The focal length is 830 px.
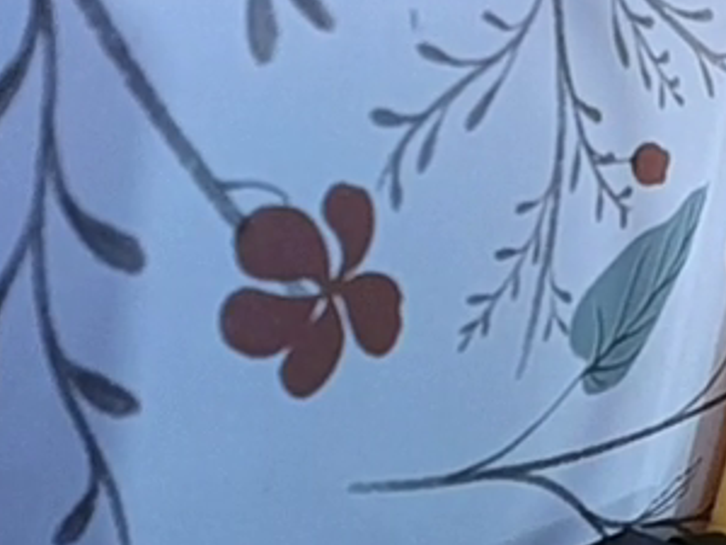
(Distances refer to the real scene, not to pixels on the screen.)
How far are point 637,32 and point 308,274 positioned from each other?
0.050 m

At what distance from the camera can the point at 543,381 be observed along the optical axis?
9.3 centimetres

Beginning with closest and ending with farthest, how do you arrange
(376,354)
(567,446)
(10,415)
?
1. (10,415)
2. (376,354)
3. (567,446)

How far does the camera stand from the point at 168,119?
0.058 meters

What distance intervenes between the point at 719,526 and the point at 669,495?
12mm

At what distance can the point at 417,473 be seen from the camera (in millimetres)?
83

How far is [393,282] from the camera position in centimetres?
7.5

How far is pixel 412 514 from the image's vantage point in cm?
8.4

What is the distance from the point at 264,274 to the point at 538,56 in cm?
3.6

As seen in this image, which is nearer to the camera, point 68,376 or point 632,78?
point 68,376

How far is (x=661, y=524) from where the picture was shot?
12.1 centimetres

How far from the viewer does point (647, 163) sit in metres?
0.097

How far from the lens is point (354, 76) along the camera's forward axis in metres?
0.067

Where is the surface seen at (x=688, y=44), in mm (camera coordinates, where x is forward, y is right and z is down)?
(97, 40, -30)

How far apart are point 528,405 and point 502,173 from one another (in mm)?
28

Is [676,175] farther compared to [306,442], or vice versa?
[676,175]

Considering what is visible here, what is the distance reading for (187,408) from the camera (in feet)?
0.210

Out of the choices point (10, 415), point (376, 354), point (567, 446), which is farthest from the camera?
point (567, 446)

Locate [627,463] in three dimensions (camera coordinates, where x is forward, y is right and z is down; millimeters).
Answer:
(110, 37, 27)

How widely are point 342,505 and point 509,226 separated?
3.2 centimetres

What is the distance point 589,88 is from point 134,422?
5.8cm

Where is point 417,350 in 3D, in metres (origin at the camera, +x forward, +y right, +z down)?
(0.079, 0.005, 0.007)

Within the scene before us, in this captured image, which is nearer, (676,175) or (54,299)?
(54,299)
